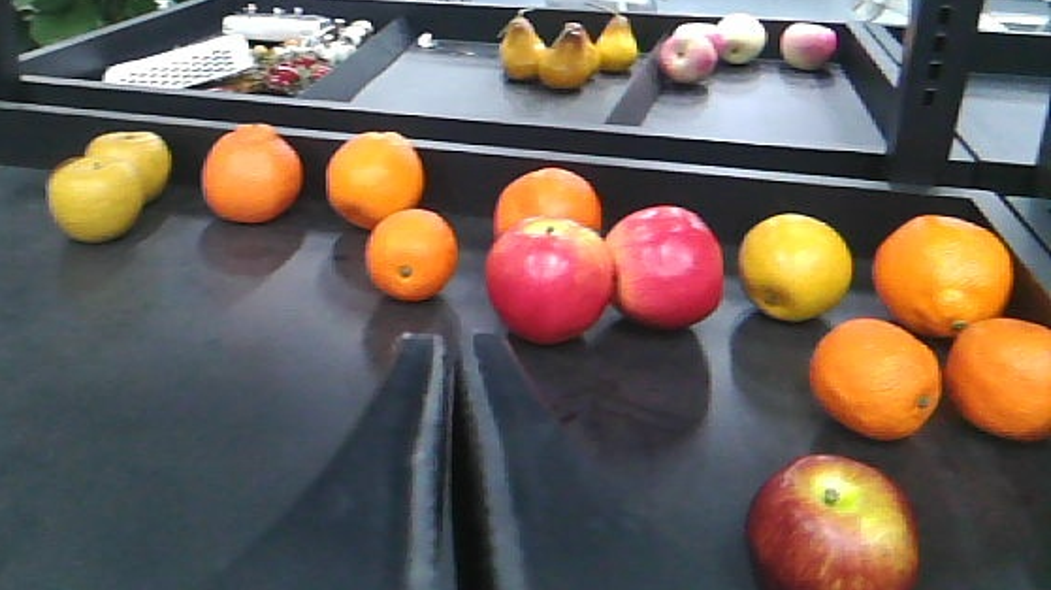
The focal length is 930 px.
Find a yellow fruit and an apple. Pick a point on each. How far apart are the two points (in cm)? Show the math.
Yellow fruit: pixel (793, 261), depth ≈ 70.9 cm
Apple: pixel (831, 524), depth ≈ 41.6 cm
Difference across the image ≈ 12.9 cm
Depth difference = 70.9 - 41.6 = 29.3 cm
Distance = sqrt(difference across the image^2 + depth difference^2) = sqrt(12.9^2 + 29.3^2) = 32.0 cm
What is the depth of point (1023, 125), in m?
1.23
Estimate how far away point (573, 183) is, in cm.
80.6
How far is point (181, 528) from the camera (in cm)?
50.9
